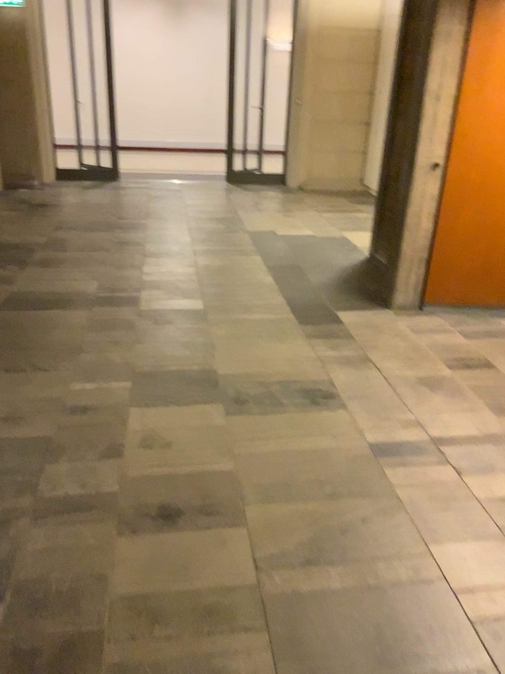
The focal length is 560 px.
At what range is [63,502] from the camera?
2.05 meters

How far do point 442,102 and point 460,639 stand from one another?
293cm

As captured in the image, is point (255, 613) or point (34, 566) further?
point (34, 566)

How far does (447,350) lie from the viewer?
3488 millimetres

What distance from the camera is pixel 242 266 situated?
4.82m

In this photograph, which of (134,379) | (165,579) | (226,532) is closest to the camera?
(165,579)

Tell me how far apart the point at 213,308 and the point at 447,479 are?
2.07 m

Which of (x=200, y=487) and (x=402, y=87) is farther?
(x=402, y=87)

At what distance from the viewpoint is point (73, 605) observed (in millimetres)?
1655

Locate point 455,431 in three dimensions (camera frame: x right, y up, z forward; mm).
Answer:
(951, -477, 2631)

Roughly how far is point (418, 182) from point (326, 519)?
2462 mm

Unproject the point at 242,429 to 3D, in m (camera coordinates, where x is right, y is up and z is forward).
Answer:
(-0.04, -0.45, 2.56)

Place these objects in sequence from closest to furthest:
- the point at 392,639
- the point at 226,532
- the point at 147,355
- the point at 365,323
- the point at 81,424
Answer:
the point at 392,639 → the point at 226,532 → the point at 81,424 → the point at 147,355 → the point at 365,323

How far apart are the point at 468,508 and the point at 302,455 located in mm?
677

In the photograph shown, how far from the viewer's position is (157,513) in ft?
6.66

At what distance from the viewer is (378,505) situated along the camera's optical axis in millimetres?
2139

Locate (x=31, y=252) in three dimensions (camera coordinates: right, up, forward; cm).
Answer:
(-192, 67, 492)

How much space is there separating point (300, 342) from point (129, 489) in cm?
163

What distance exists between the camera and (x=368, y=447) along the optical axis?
8.15 feet

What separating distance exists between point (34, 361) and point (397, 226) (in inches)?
121

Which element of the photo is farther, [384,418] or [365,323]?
[365,323]

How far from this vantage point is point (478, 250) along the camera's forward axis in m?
3.76

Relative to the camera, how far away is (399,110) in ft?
15.4
